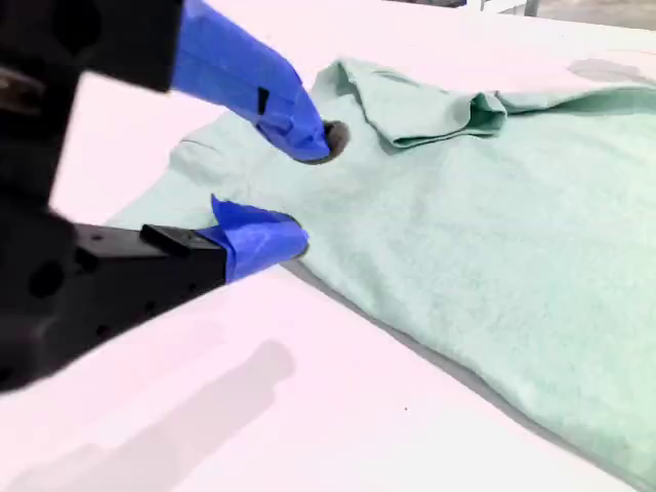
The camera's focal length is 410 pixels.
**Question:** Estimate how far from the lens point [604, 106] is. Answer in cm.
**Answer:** 33.5 centimeters

